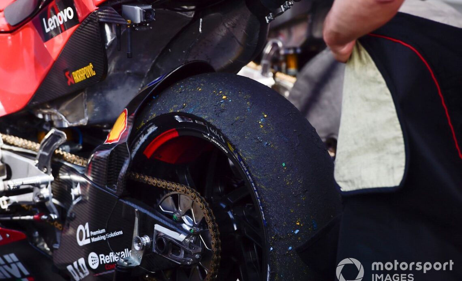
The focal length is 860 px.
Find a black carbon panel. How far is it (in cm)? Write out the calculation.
Position in the image: (76, 63)
Opposite edges: (33, 105), (97, 12)
Apparent span = √((97 - 33)² + (105 - 12)²) = 113 px
Real span ≈ 22.5 cm
Depth = focal length × real span / apparent span = 860 × 22.5 / 113 = 171.2 cm
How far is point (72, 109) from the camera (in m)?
1.813
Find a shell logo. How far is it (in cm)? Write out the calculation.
Position in the image: (118, 128)
Opposite edges: (110, 143), (126, 108)
Apparent span = √((126 - 110)² + (143 - 108)²) = 38 px
Real span ≈ 7.4 cm
Depth = focal length × real span / apparent span = 860 × 7.4 / 38 = 167.5 cm
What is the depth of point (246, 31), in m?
1.682
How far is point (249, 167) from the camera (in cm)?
143.4
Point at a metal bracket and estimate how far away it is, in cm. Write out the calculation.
Position in the image: (135, 246)
Opposite edges: (131, 267), (137, 209)
Apparent span = √((137 - 131)² + (267 - 209)²) = 58 px
Real span ≈ 10.6 cm
Depth = focal length × real span / apparent span = 860 × 10.6 / 58 = 157.2 cm
